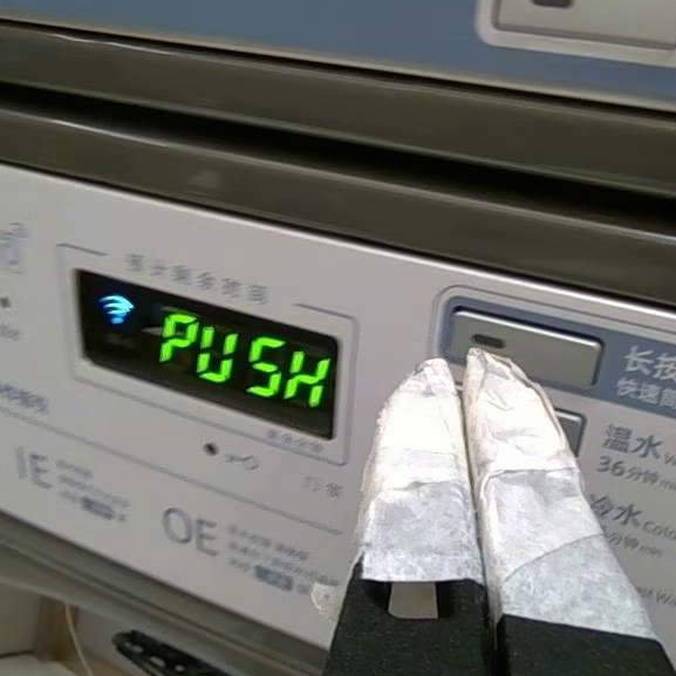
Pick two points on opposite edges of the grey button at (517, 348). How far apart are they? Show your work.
Actual size ≈ 3.0 cm
Edges: (448, 332), (597, 367)
Apparent size = √((597 − 448)² + (367 − 332)²) = 153 px
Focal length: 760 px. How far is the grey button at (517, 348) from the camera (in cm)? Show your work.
Depth = focal length × actual size / apparent size = 760 × 3.0 / 153 = 14.9 cm
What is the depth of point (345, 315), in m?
0.158
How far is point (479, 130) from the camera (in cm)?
13.7
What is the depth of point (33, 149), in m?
0.173
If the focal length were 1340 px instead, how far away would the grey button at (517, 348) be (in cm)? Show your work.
Depth = focal length × actual size / apparent size = 1340 × 3.0 / 153 = 26.3 cm
